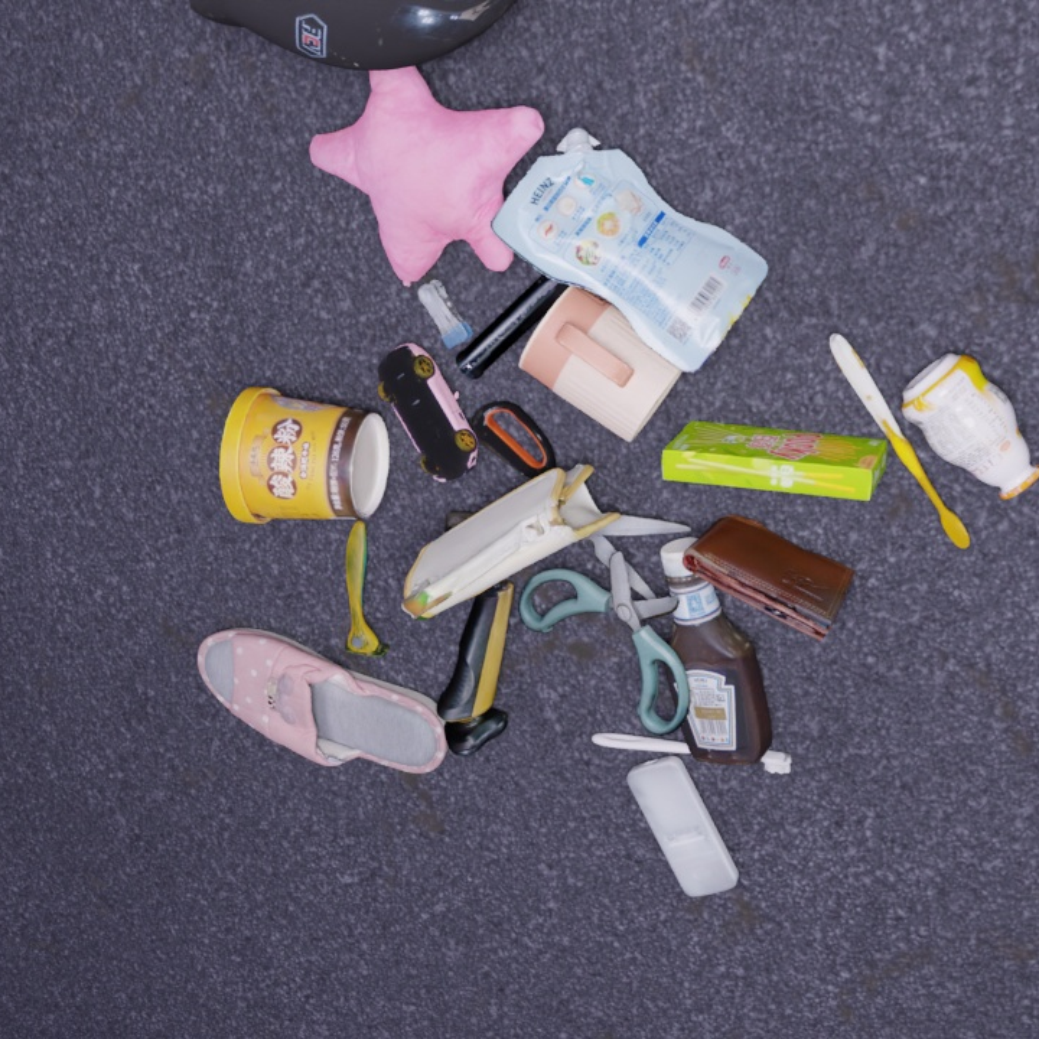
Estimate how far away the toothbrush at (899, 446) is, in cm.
100.0
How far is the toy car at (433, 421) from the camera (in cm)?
112.1
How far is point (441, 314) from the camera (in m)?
1.084
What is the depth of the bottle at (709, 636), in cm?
109.9
